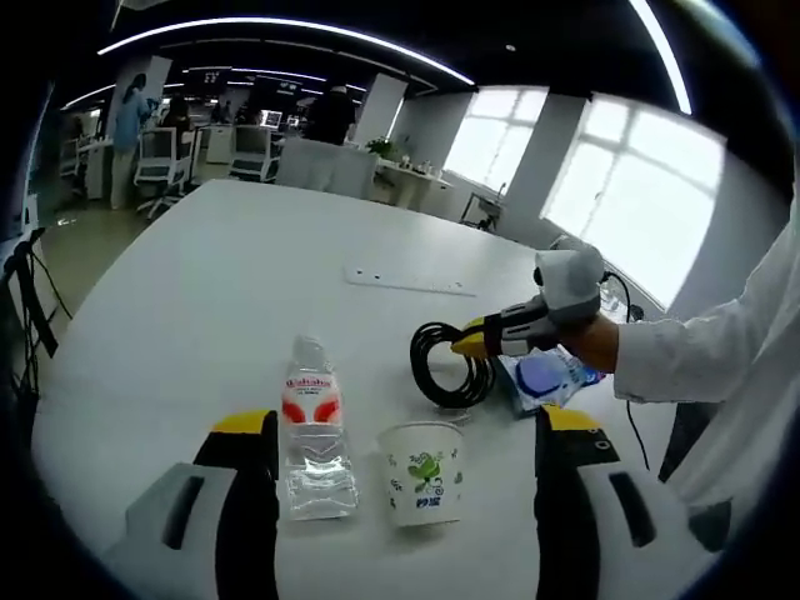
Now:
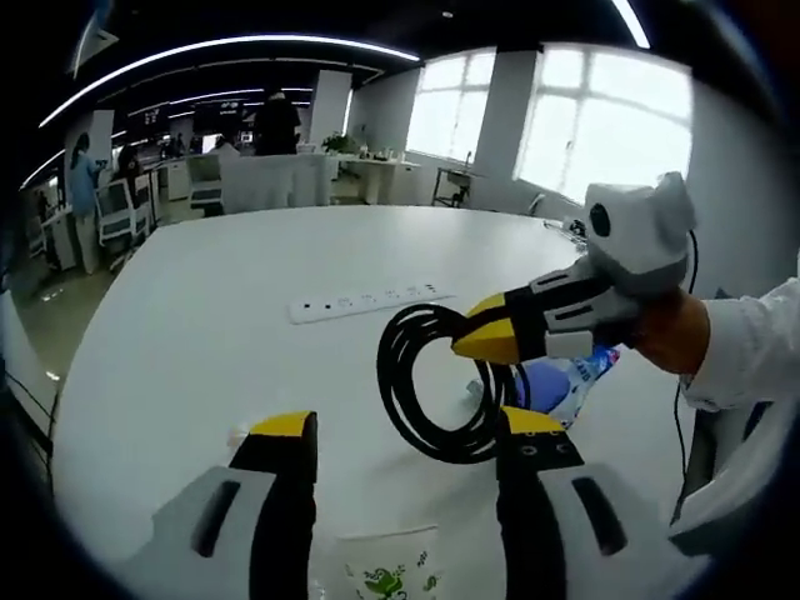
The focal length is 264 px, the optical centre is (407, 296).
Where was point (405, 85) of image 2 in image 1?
[456, 106]
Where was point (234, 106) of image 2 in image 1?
[292, 88]
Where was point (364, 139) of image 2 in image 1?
[406, 149]
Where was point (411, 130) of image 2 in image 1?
[453, 151]
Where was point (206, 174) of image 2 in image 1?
[252, 146]
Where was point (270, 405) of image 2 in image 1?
[317, 336]
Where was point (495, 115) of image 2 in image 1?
[535, 153]
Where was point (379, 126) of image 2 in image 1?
[422, 140]
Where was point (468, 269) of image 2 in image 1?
[486, 281]
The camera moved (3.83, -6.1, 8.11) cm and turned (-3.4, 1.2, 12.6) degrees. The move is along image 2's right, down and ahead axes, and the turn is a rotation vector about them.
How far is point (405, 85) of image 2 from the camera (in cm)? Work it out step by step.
Match in image 1: (456, 106)
Lens distortion: too large to triangulate
Estimated depth ≈ 373.7 cm
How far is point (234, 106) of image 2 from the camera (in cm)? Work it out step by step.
Match in image 1: (292, 88)
Lens distortion: too large to triangulate
Estimated depth ≈ 191.4 cm
